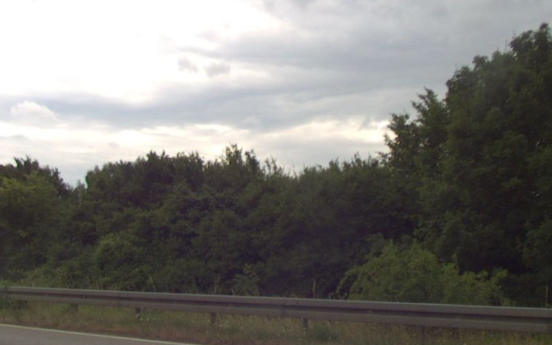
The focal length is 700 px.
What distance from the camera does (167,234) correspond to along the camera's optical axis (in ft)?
89.7

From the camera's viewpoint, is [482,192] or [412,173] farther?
[412,173]

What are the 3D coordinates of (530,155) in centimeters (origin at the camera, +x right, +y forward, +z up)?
(625, 1821, 36)

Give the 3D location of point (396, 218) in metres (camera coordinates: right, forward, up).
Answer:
(4.00, 23.90, -1.52)

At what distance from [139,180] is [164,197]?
2.17m

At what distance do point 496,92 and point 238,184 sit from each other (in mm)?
12041

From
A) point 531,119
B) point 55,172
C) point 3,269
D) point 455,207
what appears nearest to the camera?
point 531,119

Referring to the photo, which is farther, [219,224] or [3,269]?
[3,269]

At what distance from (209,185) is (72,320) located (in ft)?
57.6

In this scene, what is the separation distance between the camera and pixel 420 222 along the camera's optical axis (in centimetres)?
2375

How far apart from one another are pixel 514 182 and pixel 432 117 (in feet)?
29.0

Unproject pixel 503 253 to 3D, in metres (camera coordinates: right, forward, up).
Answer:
(6.26, 20.00, -2.21)

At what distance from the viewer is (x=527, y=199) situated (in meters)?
18.6

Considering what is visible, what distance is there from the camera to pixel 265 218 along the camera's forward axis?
988 inches

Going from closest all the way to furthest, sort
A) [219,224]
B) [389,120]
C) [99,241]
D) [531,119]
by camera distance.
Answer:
1. [531,119]
2. [219,224]
3. [389,120]
4. [99,241]

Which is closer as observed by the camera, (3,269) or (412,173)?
(412,173)

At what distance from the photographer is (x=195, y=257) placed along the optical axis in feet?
84.5

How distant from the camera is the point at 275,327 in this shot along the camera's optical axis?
1162 cm

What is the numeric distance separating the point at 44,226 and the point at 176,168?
6929mm

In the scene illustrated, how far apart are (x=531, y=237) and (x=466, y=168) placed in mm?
2454

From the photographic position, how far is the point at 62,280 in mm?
27230

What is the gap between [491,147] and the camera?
2019 centimetres

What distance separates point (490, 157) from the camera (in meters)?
22.2
